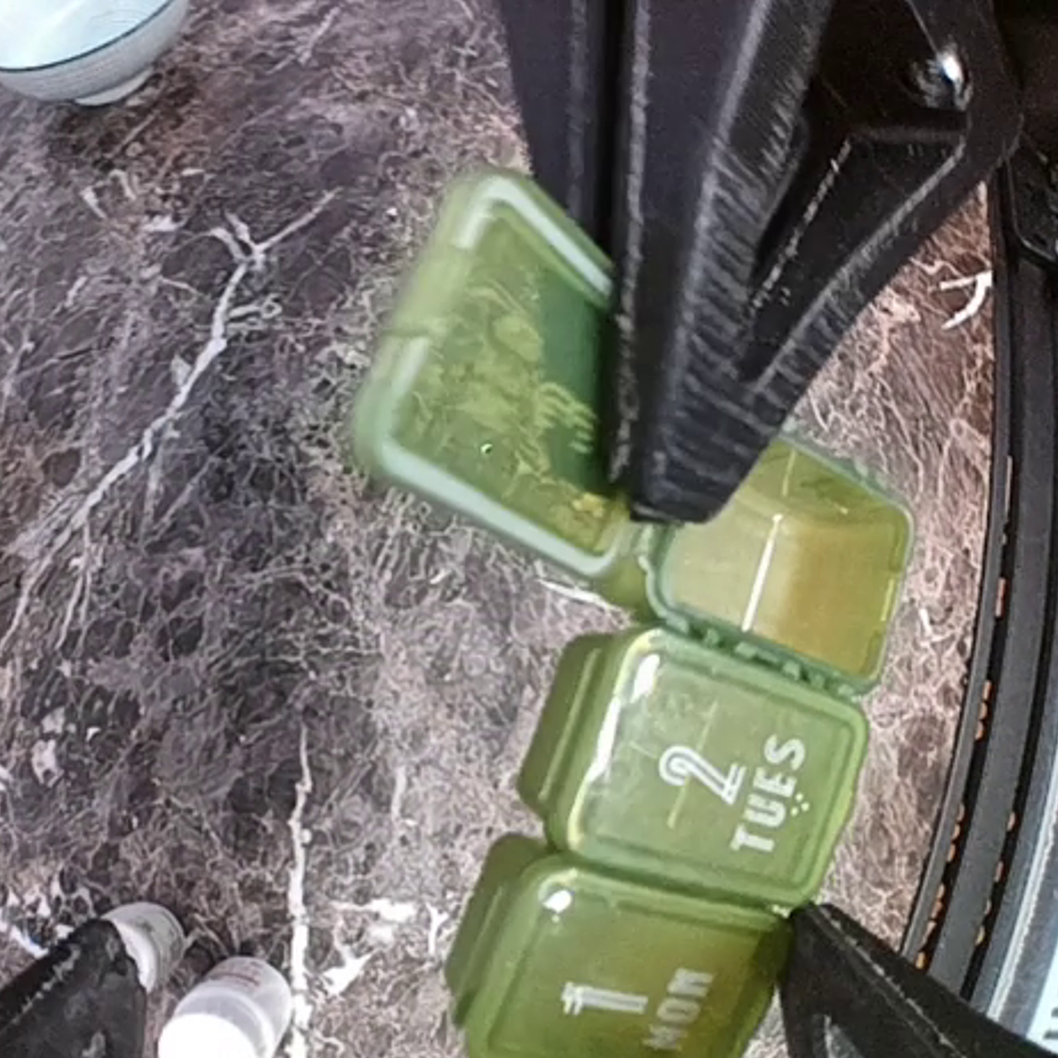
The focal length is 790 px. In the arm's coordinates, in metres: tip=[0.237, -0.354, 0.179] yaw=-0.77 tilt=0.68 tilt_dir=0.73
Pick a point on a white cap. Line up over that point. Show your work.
White cap: at (214, 1056)
Where the gripper would land: (464, 967)
Error right in the image ≈ -0.065 m
Error up in the image ≈ -0.060 m
Image right, in the arm's axes = (cos(yaw), sin(yaw)) = (cos(-0.77), sin(-0.77)) = (0.718, -0.696)
Image up, in the arm's axes = (-sin(yaw), cos(yaw)) = (0.696, 0.718)
Move = error right × image right + error up × image up = -0.065 × (0.718, -0.696) + (-0.060) × (0.696, 0.718) = (-0.088, 0.002) m
Goal = tip + move = (0.237, -0.354) + (-0.088, 0.002) = (0.149, -0.352) m
Length of the move = √((-0.088)² + 0.002²) = 0.088 m
Lined up already (within 0.02 m)? 0.088 ≥ 0.02, so no
